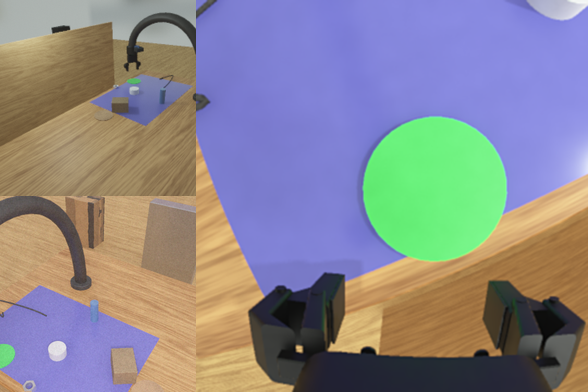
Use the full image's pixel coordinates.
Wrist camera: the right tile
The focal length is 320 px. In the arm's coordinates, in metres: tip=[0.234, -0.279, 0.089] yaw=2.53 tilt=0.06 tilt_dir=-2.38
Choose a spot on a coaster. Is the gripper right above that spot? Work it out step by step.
Coaster: pixel (435, 189)
Going straight down, the gripper lands at: (410, 259)
Gap right in the image ≈ 0.012 m
Gap up in the image ≈ 0.049 m
Image right, in the arm's axes = (cos(yaw), sin(yaw)) = (cos(2.53), sin(2.53)) = (-0.819, 0.574)
Image up, in the arm's axes = (-sin(yaw), cos(yaw)) = (-0.574, -0.819)
Move = gap right · image right + gap up · image up = 0.012 · (-0.819, 0.574) + 0.049 · (-0.574, -0.819) = (-0.038, -0.033) m
Goal = tip + move = (0.234, -0.279) + (-0.038, -0.033) = (0.196, -0.312) m
Length of the move = √((-0.038)² + (-0.033)²) = 0.050 m
Lined up (within 0.02 m)? 0.050 ≥ 0.02, so no
